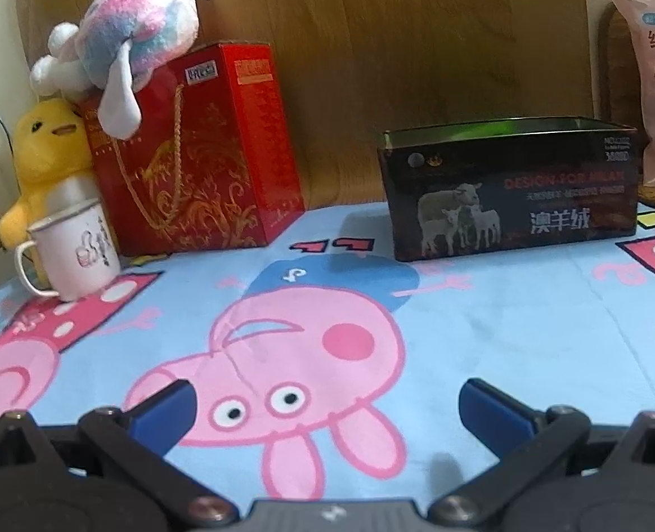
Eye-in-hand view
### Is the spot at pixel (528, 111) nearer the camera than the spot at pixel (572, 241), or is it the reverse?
The spot at pixel (572, 241)

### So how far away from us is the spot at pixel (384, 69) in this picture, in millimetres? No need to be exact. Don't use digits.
Four hundred fifteen millimetres

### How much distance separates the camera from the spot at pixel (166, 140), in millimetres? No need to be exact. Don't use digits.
Three hundred seventy-four millimetres

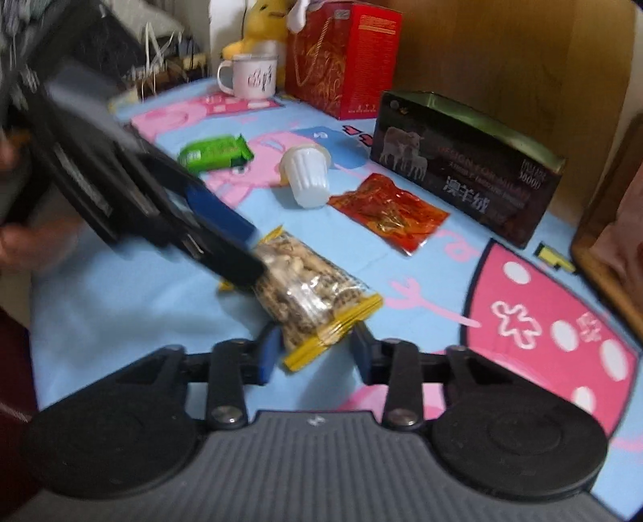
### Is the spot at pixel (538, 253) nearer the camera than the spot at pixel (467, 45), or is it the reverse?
The spot at pixel (538, 253)

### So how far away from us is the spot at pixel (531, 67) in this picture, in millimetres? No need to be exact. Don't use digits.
Two hundred fifty-three millimetres

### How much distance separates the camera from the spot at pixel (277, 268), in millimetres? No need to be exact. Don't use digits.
One hundred sixty-seven millimetres

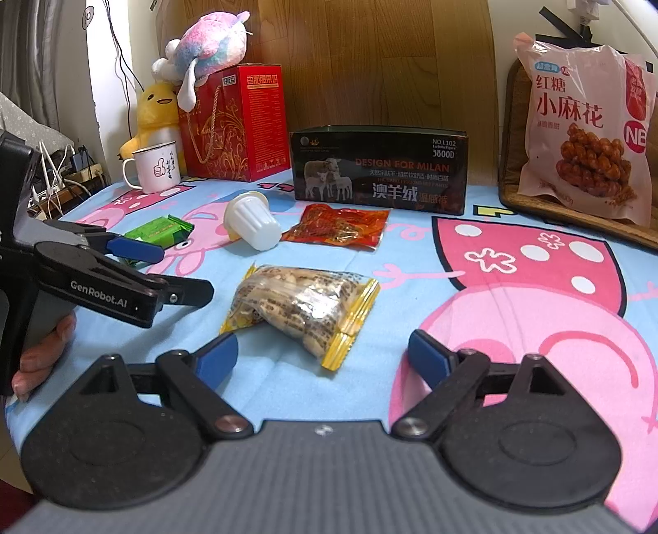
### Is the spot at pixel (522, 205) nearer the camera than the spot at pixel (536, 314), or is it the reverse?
The spot at pixel (536, 314)

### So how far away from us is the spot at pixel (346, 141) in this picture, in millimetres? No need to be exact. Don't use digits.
Three hundred nine millimetres

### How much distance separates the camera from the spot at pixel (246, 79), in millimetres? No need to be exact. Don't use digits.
Four hundred two millimetres

